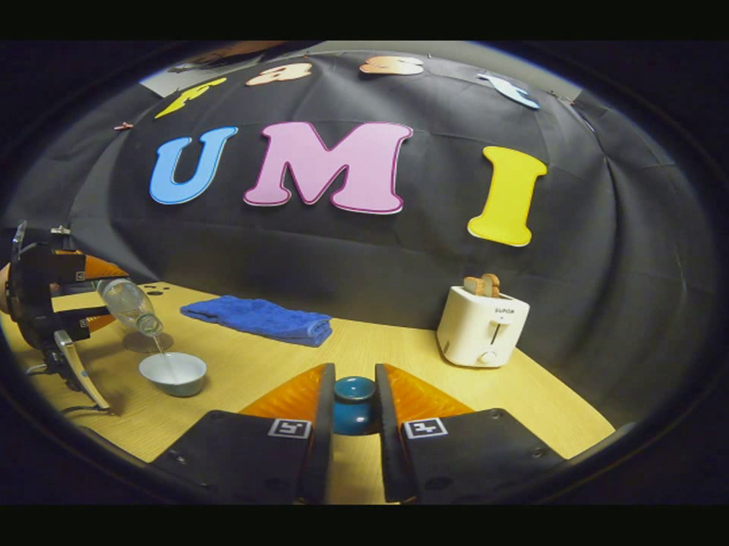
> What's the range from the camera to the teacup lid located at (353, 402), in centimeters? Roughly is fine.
10 cm
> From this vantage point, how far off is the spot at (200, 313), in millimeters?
390 mm
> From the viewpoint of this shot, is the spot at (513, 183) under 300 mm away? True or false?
false
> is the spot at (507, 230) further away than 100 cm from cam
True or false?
false
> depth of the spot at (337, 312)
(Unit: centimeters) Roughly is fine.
54 cm
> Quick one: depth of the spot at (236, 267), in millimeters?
527 mm
